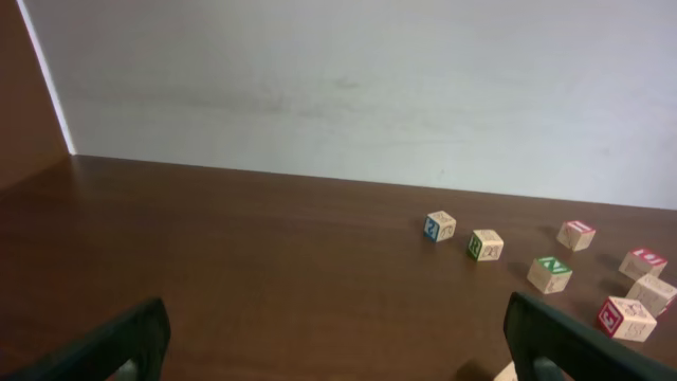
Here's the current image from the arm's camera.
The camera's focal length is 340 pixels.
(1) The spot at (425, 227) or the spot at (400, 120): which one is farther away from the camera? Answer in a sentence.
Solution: Between the spot at (425, 227) and the spot at (400, 120), the one lying at greater depth is the spot at (400, 120).
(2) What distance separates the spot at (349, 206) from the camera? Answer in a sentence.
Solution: The estimated depth of the spot at (349, 206) from the camera is 55.3 cm.
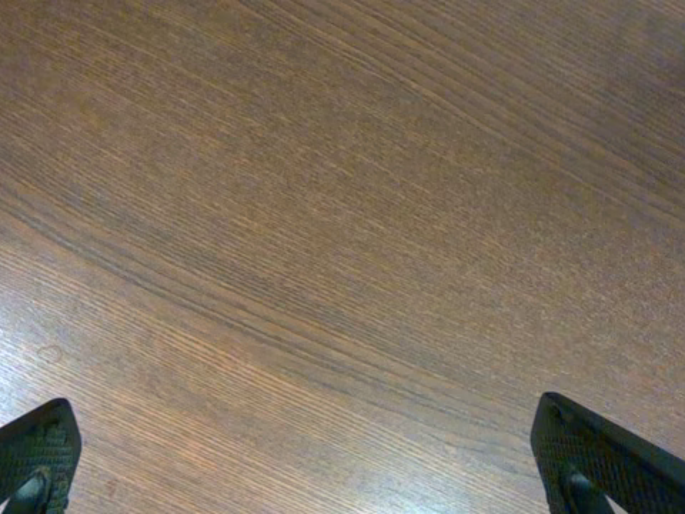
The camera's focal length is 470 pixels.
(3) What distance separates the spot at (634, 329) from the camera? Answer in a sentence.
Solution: The estimated depth of the spot at (634, 329) from the camera is 28.3 cm.
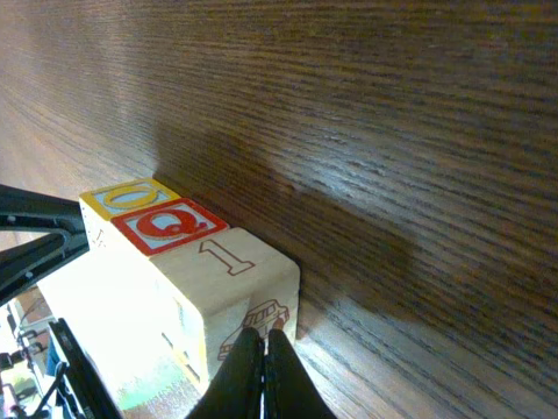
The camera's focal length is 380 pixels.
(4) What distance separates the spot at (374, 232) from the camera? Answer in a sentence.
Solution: The estimated depth of the spot at (374, 232) from the camera is 8.3 cm.
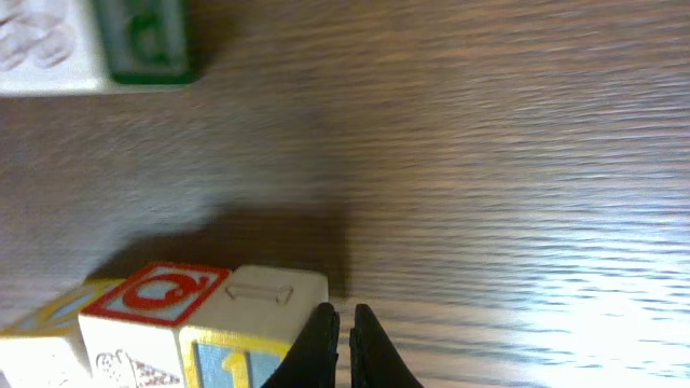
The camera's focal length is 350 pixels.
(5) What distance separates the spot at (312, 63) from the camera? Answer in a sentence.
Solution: The estimated depth of the spot at (312, 63) from the camera is 9.0 cm.
